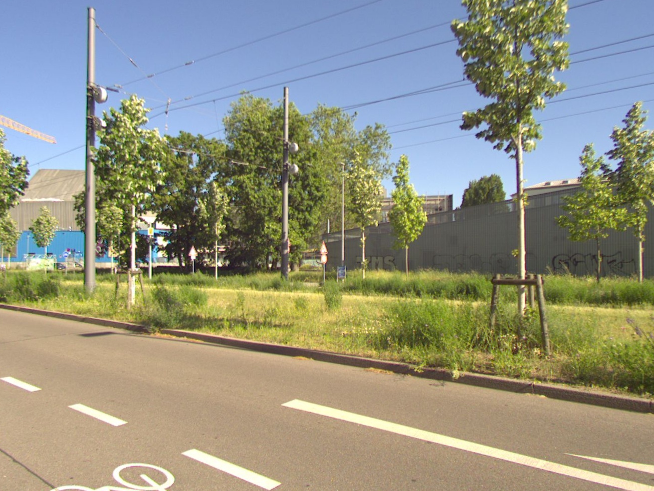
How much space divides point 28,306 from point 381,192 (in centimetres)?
1387

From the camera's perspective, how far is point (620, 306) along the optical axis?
13716 millimetres

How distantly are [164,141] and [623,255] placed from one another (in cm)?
3093

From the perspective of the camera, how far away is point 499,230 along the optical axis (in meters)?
38.5

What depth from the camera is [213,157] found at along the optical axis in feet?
155

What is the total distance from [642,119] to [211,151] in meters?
45.4

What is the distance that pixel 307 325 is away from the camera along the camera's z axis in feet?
32.3

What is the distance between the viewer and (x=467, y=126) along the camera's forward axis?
23.5 ft

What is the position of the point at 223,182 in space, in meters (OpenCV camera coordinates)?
(-10.06, -5.89, 47.55)

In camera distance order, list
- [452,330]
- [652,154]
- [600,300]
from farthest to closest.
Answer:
[652,154] > [600,300] > [452,330]

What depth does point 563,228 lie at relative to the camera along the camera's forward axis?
30194mm

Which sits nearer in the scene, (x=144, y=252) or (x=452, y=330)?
(x=452, y=330)

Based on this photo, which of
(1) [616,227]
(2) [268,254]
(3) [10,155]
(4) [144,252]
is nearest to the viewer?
(3) [10,155]

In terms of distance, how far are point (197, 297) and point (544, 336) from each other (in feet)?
30.7

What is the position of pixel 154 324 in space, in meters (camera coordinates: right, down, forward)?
(-3.46, 1.55, 9.80)

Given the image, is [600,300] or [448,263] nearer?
[600,300]

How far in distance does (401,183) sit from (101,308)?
2706 centimetres

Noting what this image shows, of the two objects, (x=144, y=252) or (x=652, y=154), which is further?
(x=144, y=252)

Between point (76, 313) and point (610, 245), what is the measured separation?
32.8 m

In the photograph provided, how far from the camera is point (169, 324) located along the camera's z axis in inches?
370

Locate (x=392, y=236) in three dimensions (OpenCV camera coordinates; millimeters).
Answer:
(4768, -686, 36947)

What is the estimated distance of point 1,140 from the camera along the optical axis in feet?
62.2

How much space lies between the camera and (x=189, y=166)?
5679cm
